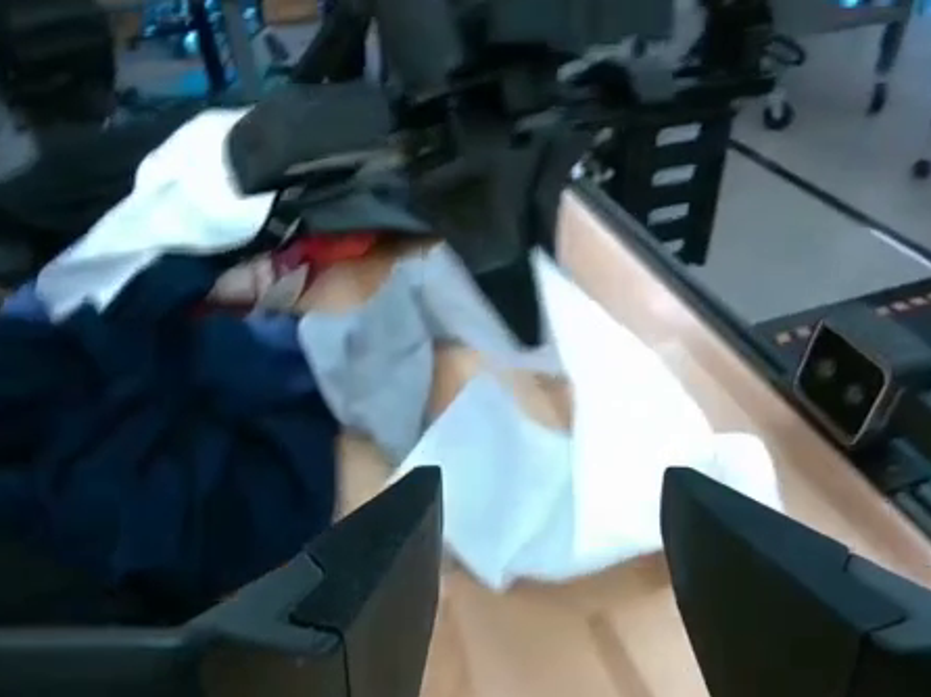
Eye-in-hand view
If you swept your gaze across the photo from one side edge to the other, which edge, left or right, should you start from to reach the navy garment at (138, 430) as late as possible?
right
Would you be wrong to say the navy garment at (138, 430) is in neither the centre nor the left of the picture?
yes
